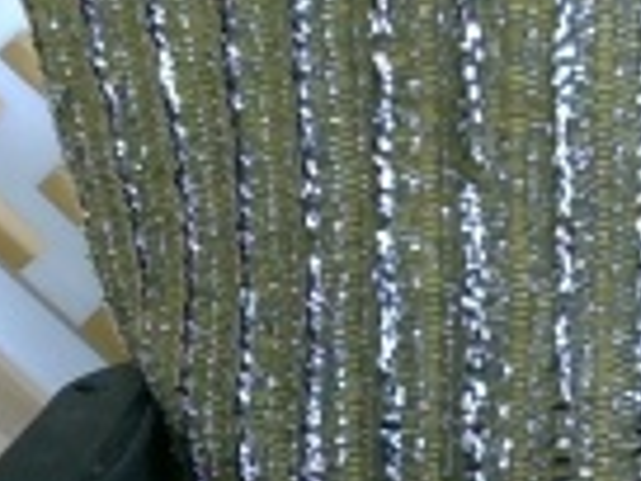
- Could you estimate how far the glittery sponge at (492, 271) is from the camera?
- 6.7 cm
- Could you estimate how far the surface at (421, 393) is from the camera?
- 6.9 cm
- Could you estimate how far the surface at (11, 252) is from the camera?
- 12.2 cm
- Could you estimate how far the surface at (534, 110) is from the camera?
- 6.4 cm
